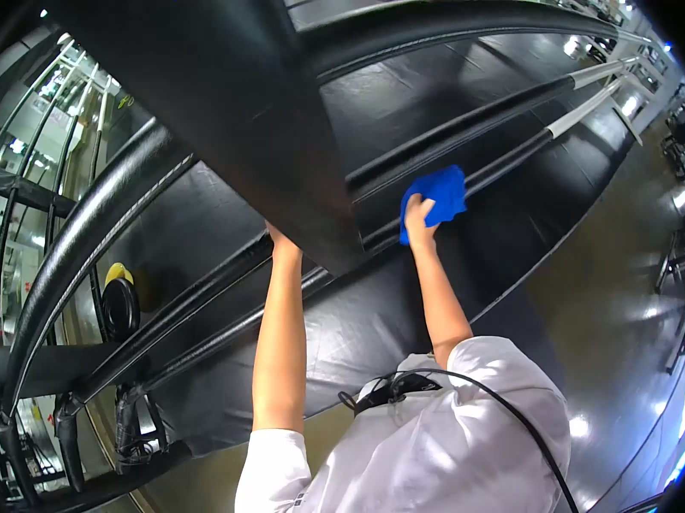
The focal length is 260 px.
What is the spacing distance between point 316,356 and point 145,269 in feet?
3.92

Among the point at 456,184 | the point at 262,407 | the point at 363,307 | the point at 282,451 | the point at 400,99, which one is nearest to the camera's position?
the point at 282,451

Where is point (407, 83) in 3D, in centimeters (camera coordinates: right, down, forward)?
(39.7, -104.1, 129.8)

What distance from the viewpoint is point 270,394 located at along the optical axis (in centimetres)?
33.0

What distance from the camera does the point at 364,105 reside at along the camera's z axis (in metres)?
1.31

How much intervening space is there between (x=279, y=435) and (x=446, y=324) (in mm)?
361

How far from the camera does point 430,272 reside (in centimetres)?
52.2

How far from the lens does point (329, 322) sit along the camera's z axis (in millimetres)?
1103

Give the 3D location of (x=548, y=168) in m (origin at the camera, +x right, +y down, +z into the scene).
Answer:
(1.224, -0.542, 1.144)

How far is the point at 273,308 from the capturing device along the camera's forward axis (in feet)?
1.23

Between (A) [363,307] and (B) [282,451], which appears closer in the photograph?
(B) [282,451]

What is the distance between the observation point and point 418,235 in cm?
53.7

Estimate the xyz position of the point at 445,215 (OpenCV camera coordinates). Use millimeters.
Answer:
(215, -88, 520)

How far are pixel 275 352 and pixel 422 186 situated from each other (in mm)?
421

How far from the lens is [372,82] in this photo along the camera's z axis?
1.36m

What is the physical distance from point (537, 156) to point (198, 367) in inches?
85.95

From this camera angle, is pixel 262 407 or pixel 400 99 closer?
pixel 262 407

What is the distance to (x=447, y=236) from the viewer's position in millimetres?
1460

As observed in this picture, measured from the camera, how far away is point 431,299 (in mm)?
512

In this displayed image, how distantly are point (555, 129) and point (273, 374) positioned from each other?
1253mm

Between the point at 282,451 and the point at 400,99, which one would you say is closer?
the point at 282,451

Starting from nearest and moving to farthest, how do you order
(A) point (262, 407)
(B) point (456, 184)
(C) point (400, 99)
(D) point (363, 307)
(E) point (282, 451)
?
(E) point (282, 451) < (A) point (262, 407) < (B) point (456, 184) < (D) point (363, 307) < (C) point (400, 99)

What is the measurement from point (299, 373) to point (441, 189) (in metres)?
0.44
